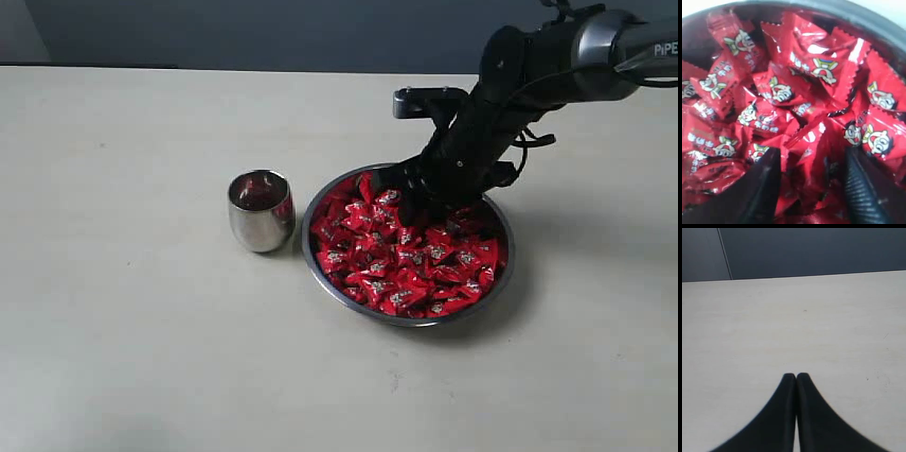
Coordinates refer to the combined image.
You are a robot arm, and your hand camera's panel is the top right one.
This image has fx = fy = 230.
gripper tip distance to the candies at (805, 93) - 3.7 cm.
